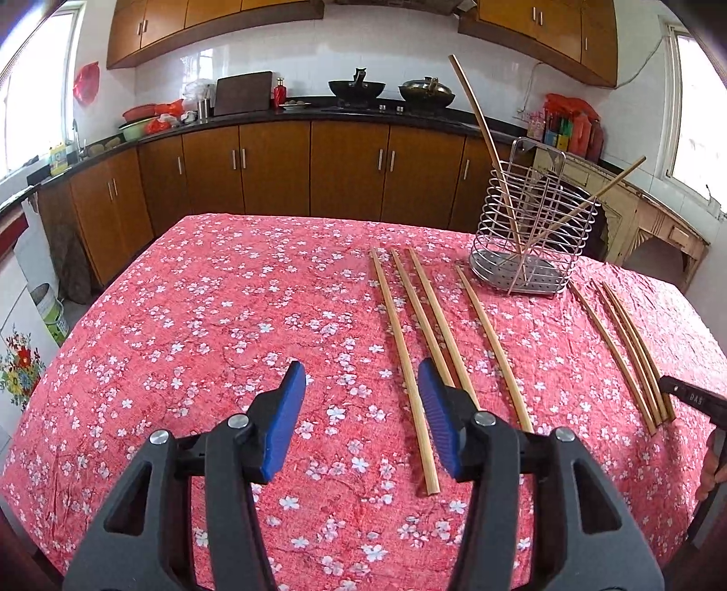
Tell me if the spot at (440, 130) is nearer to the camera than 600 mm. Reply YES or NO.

NO

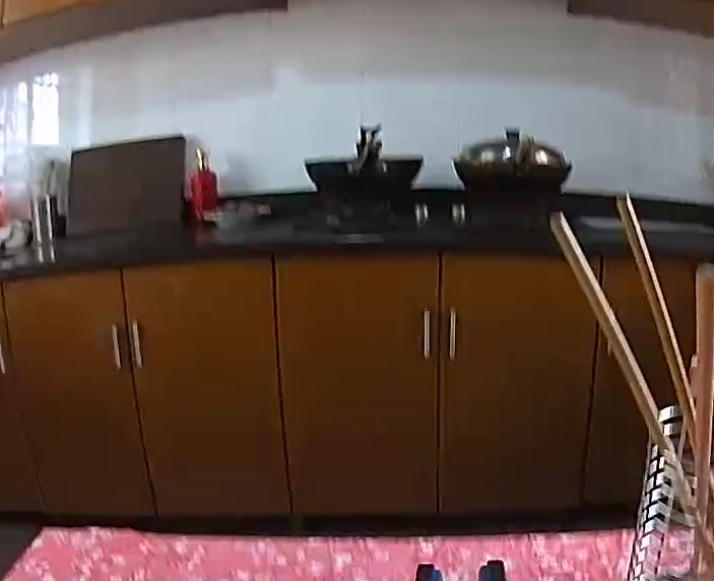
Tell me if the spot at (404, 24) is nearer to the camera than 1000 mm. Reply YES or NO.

NO

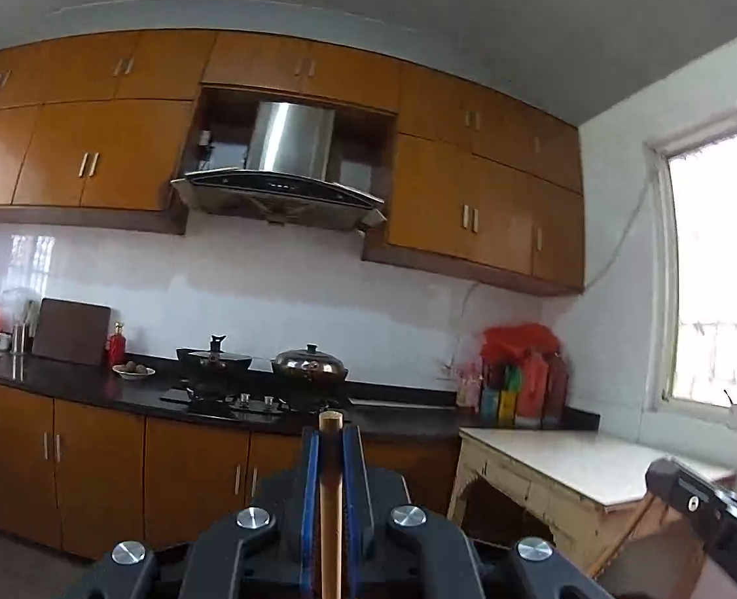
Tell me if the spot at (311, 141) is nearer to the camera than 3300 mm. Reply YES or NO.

YES

